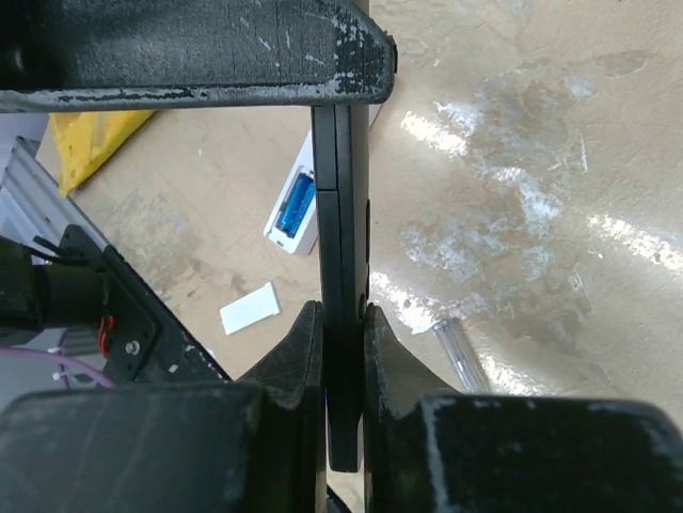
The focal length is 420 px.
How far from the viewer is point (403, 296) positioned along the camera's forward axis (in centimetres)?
28.5

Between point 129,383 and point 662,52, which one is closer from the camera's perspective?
point 662,52

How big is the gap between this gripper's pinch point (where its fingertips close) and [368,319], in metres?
0.022

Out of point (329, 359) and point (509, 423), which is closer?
point (509, 423)

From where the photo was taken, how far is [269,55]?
0.083 metres

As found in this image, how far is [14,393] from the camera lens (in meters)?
0.524

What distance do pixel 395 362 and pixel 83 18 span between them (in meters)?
0.095

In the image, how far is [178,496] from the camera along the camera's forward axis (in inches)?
1.16

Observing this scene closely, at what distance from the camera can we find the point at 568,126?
0.240 metres

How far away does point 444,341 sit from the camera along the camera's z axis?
0.883 feet

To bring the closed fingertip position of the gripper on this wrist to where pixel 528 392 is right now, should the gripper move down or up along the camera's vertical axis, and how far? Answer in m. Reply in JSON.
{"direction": "down", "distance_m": 0.058}

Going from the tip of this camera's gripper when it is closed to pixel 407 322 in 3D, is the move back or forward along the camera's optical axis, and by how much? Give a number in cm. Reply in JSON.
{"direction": "forward", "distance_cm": 13.3}

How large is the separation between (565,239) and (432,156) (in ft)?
0.322

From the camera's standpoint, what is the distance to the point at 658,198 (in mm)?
217

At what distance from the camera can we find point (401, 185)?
0.951 feet

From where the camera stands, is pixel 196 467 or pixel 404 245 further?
pixel 404 245

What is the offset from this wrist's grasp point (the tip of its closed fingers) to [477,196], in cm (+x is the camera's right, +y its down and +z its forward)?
(8.2, -6.0, 11.4)

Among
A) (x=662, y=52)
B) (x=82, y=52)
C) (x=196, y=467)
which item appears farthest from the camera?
(x=662, y=52)

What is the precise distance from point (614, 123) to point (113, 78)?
0.245 m

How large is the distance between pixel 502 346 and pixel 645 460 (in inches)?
9.21

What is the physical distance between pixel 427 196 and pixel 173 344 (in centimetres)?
27.1

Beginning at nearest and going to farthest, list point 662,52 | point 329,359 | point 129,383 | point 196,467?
point 196,467
point 329,359
point 662,52
point 129,383

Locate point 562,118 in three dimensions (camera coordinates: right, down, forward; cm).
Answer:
(12.4, -8.4, 24.2)

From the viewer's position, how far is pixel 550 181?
243 millimetres

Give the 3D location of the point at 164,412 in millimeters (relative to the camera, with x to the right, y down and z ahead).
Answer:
(-15, 12, 33)

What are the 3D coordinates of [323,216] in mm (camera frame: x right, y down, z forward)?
(-6, -12, 104)

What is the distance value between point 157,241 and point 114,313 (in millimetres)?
89
